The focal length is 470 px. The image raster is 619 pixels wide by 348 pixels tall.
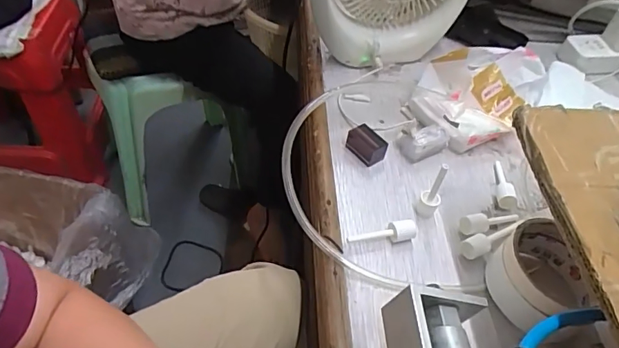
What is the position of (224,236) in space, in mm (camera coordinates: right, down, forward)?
(-224, 166, 1243)

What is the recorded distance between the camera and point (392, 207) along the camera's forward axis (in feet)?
1.52

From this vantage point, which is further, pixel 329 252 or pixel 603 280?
pixel 329 252

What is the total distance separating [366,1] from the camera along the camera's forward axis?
0.55 meters

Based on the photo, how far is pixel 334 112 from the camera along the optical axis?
21.15 inches

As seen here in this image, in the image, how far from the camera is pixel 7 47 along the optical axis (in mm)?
974

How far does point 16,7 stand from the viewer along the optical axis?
3.571ft

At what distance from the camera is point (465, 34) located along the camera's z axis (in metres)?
0.67

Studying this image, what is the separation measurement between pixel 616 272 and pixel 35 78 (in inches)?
43.95

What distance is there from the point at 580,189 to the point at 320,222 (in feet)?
0.70

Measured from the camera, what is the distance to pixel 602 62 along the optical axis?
0.62 metres

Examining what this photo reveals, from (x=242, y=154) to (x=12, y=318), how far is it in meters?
0.95

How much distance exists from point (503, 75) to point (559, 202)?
10.54 inches

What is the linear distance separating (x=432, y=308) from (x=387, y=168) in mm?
208

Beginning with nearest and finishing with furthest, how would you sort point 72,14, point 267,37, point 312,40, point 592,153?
point 592,153, point 312,40, point 267,37, point 72,14

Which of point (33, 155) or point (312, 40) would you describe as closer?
point (312, 40)

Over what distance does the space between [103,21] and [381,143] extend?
2.683ft

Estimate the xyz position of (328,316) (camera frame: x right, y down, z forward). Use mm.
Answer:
(15, 112, 368)

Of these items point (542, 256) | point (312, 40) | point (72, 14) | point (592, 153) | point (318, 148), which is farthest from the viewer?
point (72, 14)

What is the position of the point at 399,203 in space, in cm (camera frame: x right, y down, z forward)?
(9.0, 2.9, 46.7)

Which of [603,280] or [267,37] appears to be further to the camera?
[267,37]

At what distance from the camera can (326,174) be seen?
0.46m

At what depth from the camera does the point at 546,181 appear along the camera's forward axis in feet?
1.04
